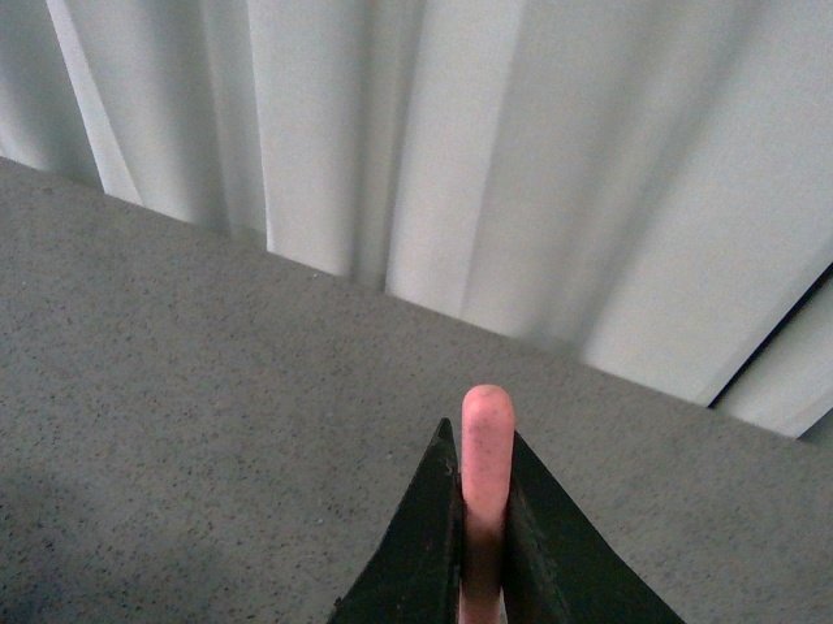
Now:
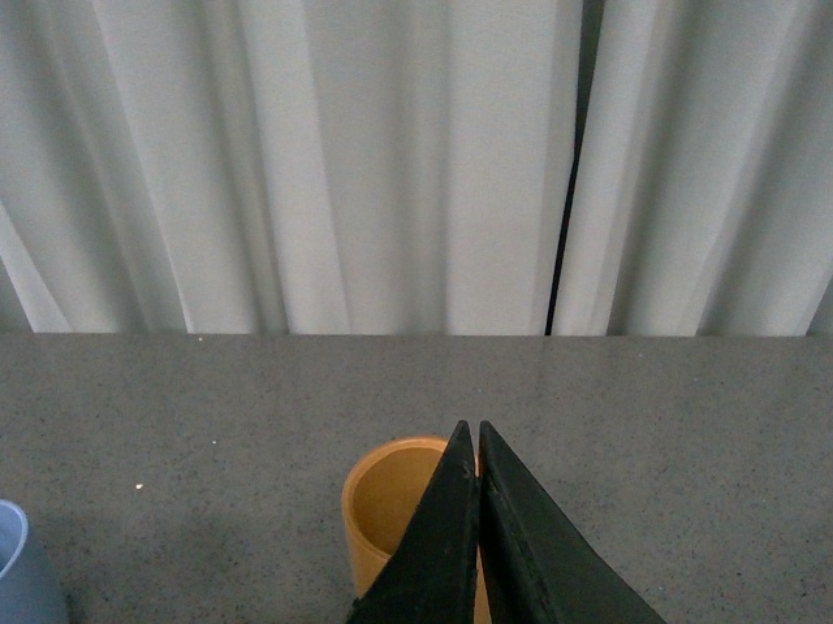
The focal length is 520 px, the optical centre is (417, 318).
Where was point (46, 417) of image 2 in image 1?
[73, 317]
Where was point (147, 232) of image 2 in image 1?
[248, 109]
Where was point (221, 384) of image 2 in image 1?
[282, 340]
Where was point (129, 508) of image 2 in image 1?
[117, 495]
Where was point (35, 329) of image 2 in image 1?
[106, 189]
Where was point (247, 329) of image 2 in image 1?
[335, 269]
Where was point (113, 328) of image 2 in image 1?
[185, 214]
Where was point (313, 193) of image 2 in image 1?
[473, 129]
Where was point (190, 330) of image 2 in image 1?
[270, 249]
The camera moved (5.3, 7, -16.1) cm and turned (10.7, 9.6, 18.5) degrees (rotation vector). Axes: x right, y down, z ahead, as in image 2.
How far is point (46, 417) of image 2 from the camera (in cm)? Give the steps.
In image 1: (73, 317)
Lens distortion: small
Without the rotation = (73, 317) rotated by (-10.7, -9.6, -18.5) degrees = (-48, 568)
Disparity in y = 568 - 417 = 151 px
Pixels from centre = 568 - 318 = 250 px
Depth = (focal length * move down - pixels from centre * move ahead) / disparity = (520 * 7 - 250 * (-16.1)) / 151 = (3640 - (-4025)) / 151 = 7665 / 151 = 50.8 cm
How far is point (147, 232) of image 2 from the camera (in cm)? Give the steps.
In image 1: (248, 109)
Lens distortion: small
Without the rotation = (248, 109) rotated by (-10.7, -9.6, -18.5) degrees = (111, 281)
Disparity in y = 281 - 232 = 49 px
Pixels from centre = 281 - 318 = -37 px
Depth = (focal length * move down - pixels from centre * move ahead) / disparity = (520 * 7 - (-37) * (-16.1)) / 49 = (3640 - 595.7) / 49 = 3044.3 / 49 = 62.1 cm
